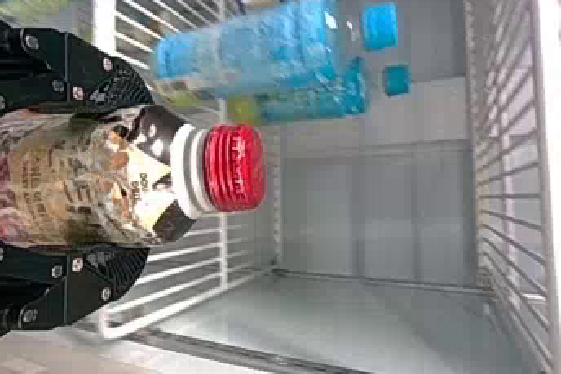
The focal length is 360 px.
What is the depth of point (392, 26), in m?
0.24
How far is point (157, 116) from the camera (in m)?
0.15
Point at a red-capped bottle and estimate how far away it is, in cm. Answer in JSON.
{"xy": [87, 180], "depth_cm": 14.3}
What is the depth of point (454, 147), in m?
0.47
